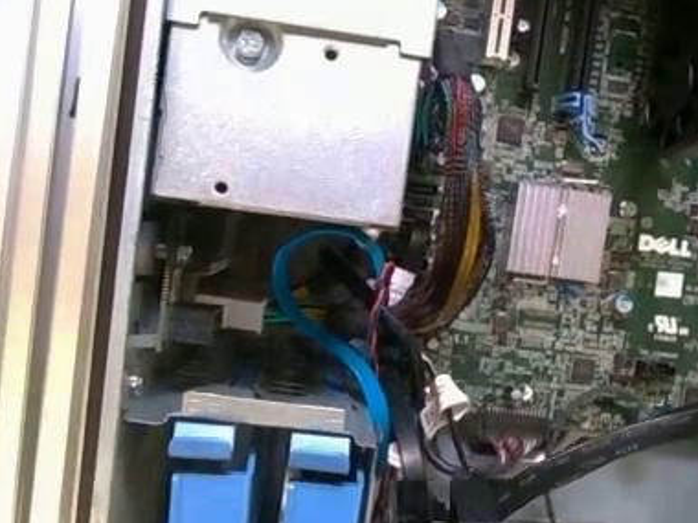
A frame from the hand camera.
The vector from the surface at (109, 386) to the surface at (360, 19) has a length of 11 cm.
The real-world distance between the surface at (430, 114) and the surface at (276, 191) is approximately 11 cm.
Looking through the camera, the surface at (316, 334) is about 25 cm away.
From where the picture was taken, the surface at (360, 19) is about 18 cm away.
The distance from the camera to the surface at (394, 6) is 18 cm.
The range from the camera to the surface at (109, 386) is 18 cm.
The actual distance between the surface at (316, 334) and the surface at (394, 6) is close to 12 cm.
